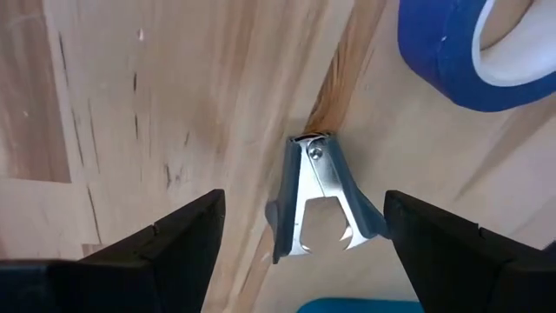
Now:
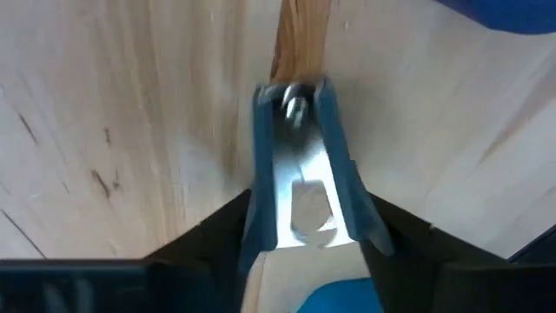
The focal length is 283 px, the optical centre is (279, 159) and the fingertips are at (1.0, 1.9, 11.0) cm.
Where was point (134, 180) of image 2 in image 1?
[191, 176]
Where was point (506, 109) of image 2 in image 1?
[473, 159]
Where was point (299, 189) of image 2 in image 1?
[312, 203]
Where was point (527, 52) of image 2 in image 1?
[489, 122]
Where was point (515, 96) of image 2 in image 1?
[480, 151]
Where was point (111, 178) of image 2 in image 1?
[176, 172]
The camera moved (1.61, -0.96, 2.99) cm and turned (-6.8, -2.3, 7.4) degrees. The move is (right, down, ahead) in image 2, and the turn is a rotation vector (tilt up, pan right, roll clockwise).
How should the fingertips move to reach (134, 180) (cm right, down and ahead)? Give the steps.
Match in image 1: (191, 176)
Lens distortion: small
Without the rotation = (191, 176) rotated by (6.8, 2.3, -7.4) degrees = (204, 153)
Parallax in x = 204 - 134 = 70 px
Pixels from centre = 204 - 279 = -75 px
Depth = (focal length * move right - pixels from centre * move ahead) / parallax = (283 * 1.61 - (-75) * 2.99) / 70 = (455.63 - (-224.25)) / 70 = 679.88 / 70 = 9.7 cm
Right of the camera = (x - centre x) * depth / focal length = (134 - 279) * 9.7 / 283 = -5.0 cm
Down from the camera = (y - centre y) * depth / focal length = (180 - 159) * 9.7 / 283 = 0.7 cm
Offset = (right, down, depth) - fingertips = (-5.0, 0.7, 9.7) - (1.0, 1.9, 11.0) = (-6.0, -1.2, -1.3) cm
Between the fingers? no
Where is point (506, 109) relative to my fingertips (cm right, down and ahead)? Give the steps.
Match in image 1: (473, 159)
Lens distortion: small
Without the rotation = (473, 159) rotated by (6.8, 2.3, -7.4) degrees = (489, 98)
Parallax in x = 489 - 506 = -17 px
Pixels from centre = 489 - 279 = 210 px
Depth = (focal length * move right - pixels from centre * move ahead) / parallax = (283 * 1.61 - 210 * 2.99) / (-17) = (455.63 - 627.9) / (-17) = -172.27 / (-17) = 10.1 cm
Right of the camera = (x - centre x) * depth / focal length = (506 - 279) * 10.1 / 283 = 8.1 cm
Down from the camera = (y - centre y) * depth / focal length = (109 - 159) * 10.1 / 283 = -1.8 cm
Offset = (right, down, depth) - fingertips = (8.1, -1.8, 10.1) - (1.0, 1.9, 11.0) = (7.1, -3.7, -0.9) cm
Between the fingers? no
